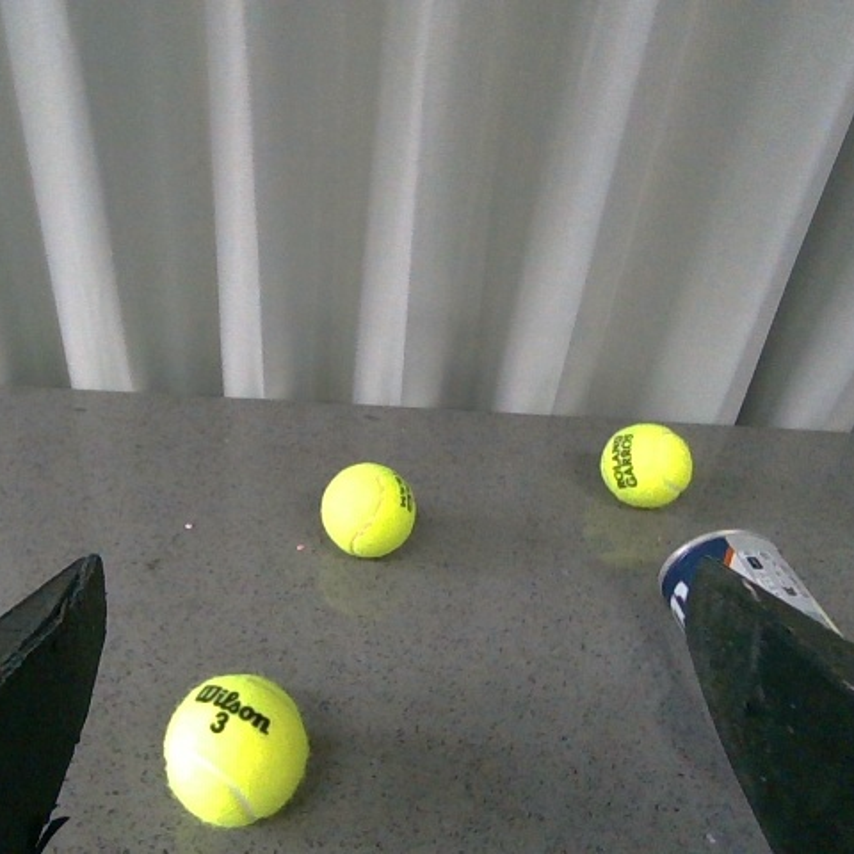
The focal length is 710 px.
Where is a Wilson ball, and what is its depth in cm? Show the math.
Location: (233, 749)
Edge pixels: (162, 751), (310, 751)
Apparent size = 310 − 162 = 148 px
True size ≈ 6.9 cm
Distance = focal length × true size ÷ apparent size = 710 × 6.9 ÷ 148 = 33.1 cm
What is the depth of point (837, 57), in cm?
53.7
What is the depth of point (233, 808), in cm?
31.7
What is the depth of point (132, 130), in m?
0.60
